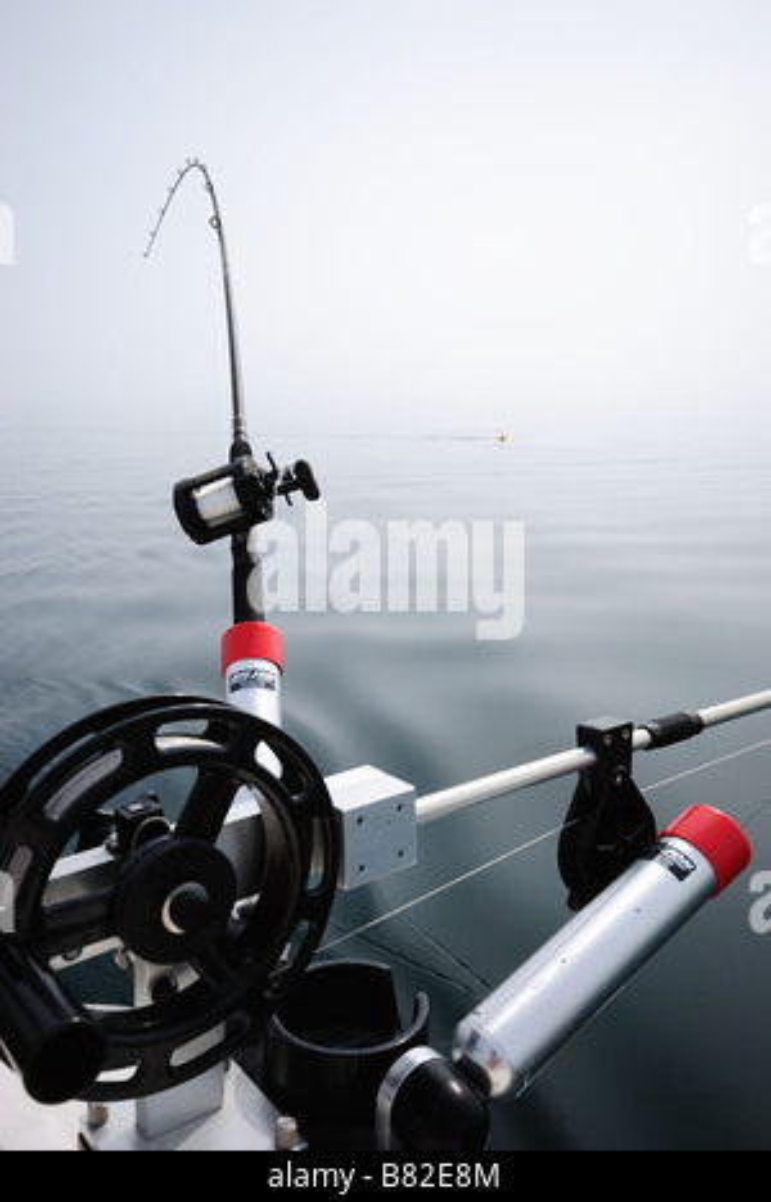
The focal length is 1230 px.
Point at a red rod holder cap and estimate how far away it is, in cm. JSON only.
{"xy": [715, 841], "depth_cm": 92.4}
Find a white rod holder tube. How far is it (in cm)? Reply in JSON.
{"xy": [600, 951], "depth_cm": 83.1}
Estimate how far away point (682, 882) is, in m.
0.898
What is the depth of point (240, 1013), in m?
0.757
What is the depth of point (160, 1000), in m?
0.746
